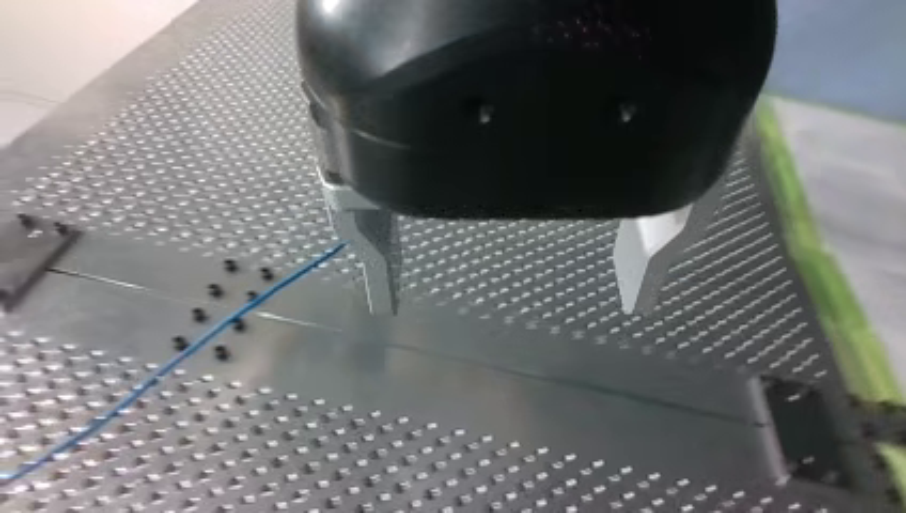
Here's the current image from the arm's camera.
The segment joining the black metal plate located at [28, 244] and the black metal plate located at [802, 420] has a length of 63 cm.
